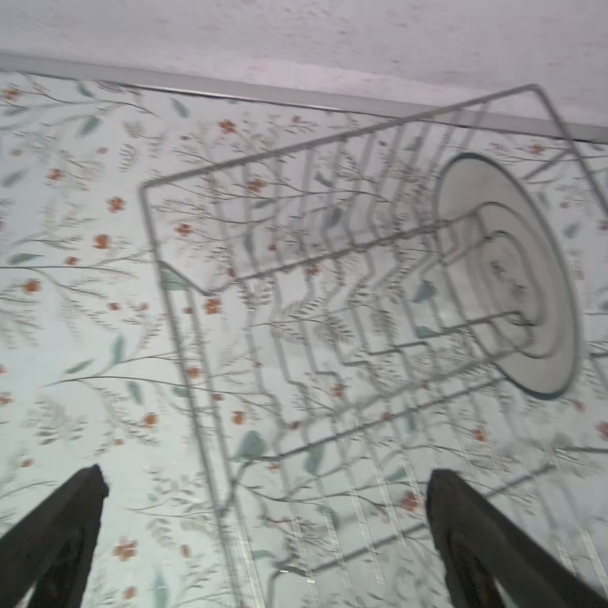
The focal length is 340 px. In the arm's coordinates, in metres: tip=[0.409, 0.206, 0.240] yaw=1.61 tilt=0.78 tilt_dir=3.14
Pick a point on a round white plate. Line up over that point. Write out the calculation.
Round white plate: at (509, 283)
Where the gripper would land: (254, 436)
Error right in the image ≈ 0.197 m
Error up in the image ≈ 0.106 m
Image right, in the arm's axes = (cos(yaw), sin(yaw)) = (cos(1.61), sin(1.61)) = (-0.039, 0.999)
Image up, in the arm's axes = (-sin(yaw), cos(yaw)) = (-0.999, -0.039)
Move = error right · image right + error up · image up = 0.197 · (-0.039, 0.999) + 0.106 · (-0.999, -0.039) = (-0.114, 0.193) m
Goal = tip + move = (0.409, 0.206) + (-0.114, 0.193) = (0.295, 0.399) m
Length of the move = √((-0.114)² + 0.193²) = 0.224 m
Lined up before moving (within 0.02 m)? 0.224 ≥ 0.02, so no
